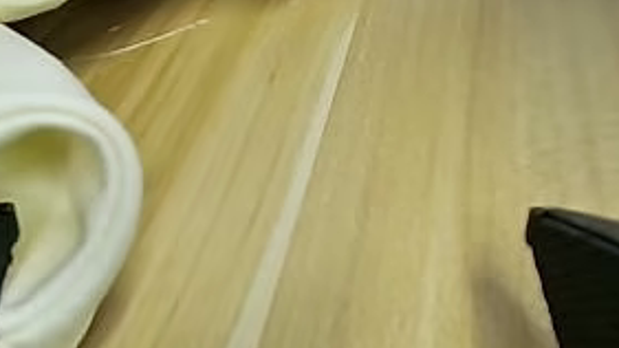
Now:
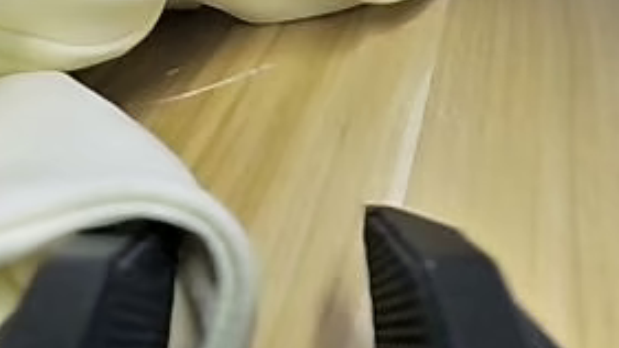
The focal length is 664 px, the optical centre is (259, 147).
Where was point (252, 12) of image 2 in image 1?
out of view
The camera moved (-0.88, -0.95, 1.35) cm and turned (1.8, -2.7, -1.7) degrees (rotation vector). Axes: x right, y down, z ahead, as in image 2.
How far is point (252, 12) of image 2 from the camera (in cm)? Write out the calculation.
Same point in image 1: out of view, so can't triangulate
Estimated depth ≈ 20.6 cm
